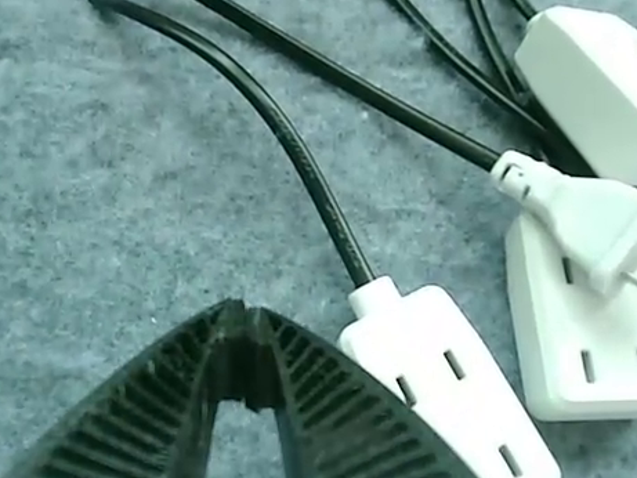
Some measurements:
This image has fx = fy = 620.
The camera sees the flat socket block at (594, 351) at a depth of 14.2 cm.
Comparing the spot at (137, 24) with the plain white block at (634, 89), the object at greater depth is the spot at (137, 24).
Of the spot at (281, 73) and the long socket block at (449, 395), the more remote from the camera is the spot at (281, 73).
The distance separating the spot at (471, 441) and the loose plug at (594, 221) is roughly 5.4 cm.
The scene depth at the loose plug at (594, 221) is 13.8 cm.
Along the depth axis, the spot at (517, 40) lies beyond the spot at (46, 286) by 2.5 cm.
Seen from the camera, the spot at (326, 329) lies at a depth of 16.1 cm.
